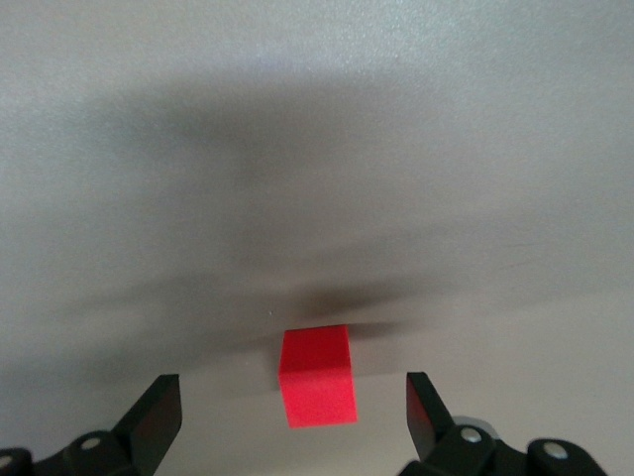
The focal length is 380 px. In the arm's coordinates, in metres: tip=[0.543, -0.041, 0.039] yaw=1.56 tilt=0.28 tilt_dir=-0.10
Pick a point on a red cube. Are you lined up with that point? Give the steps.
Red cube: at (315, 367)
Where the gripper would land: (300, 316)
Error right in the picture: about 0.009 m
Error up in the picture: about -0.009 m
Picture right, in the arm's axes = (cos(yaw), sin(yaw)) = (cos(1.56), sin(1.56)) = (0.011, 1.000)
Picture up, in the arm's axes = (-sin(yaw), cos(yaw)) = (-1.000, 0.011)
Move = error right * picture right + error up * picture up = 0.009 * (0.011, 1.000) + (-0.009) * (-1.000, 0.011) = (0.009, 0.009) m
New position = tip + move = (0.543, -0.041) + (0.009, 0.009) = (0.552, -0.032) m
Distance to move = sqrt(0.009^2 + 0.009^2) = 0.013 m
Lined up (within 0.02 m)? 0.013 < 0.02, so yes
